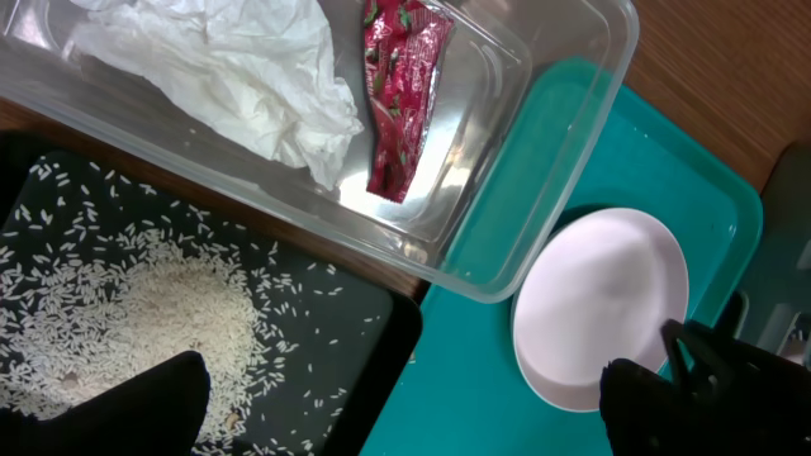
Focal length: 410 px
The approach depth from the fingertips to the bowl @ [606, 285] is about 24.9 centimeters.
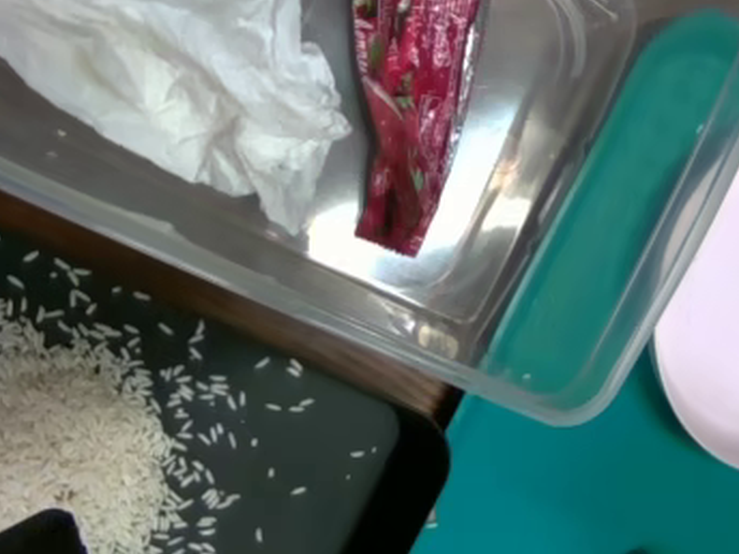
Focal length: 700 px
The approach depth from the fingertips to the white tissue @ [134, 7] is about 18.0 centimeters.
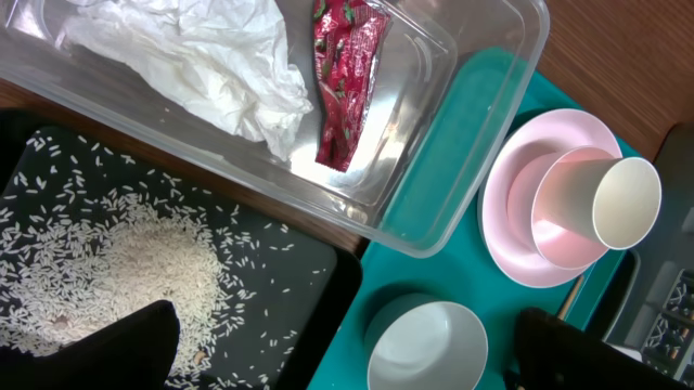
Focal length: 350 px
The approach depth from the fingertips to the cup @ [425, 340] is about 19.0 centimeters.
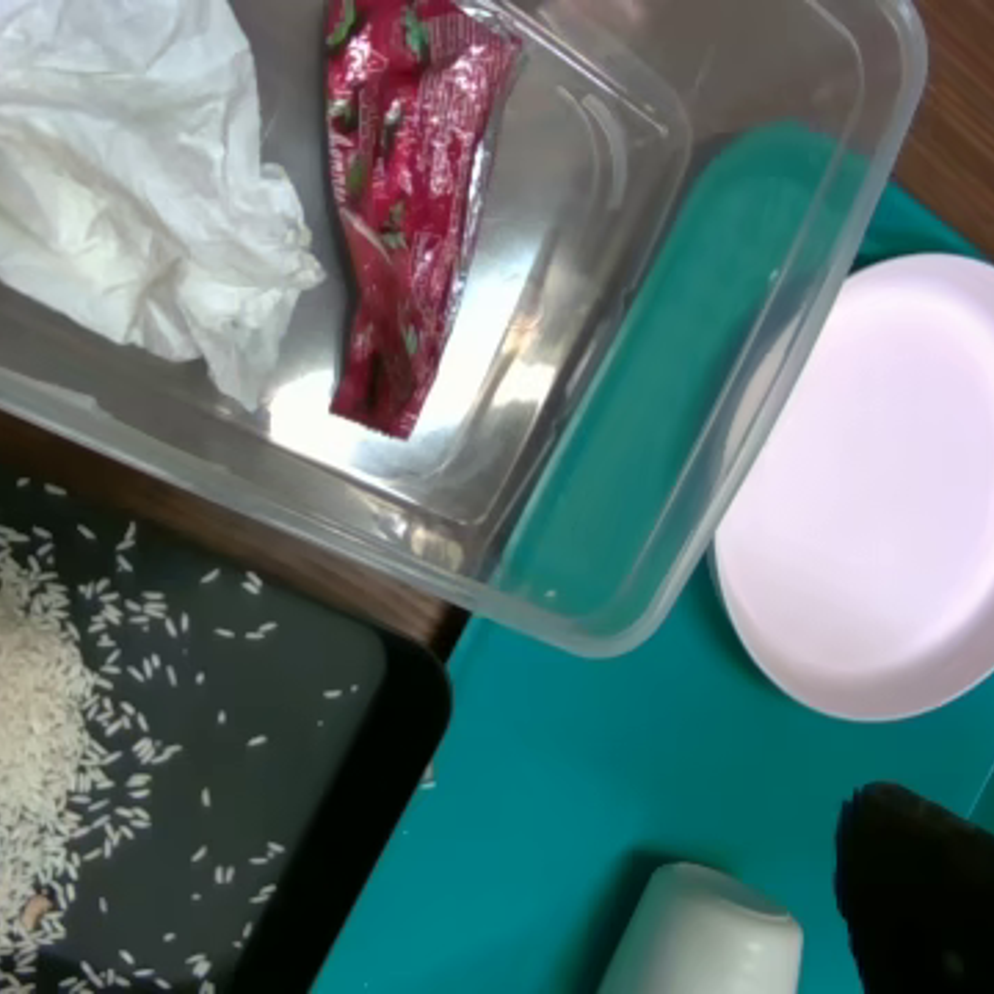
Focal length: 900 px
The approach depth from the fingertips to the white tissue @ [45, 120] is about 17.9 centimeters.
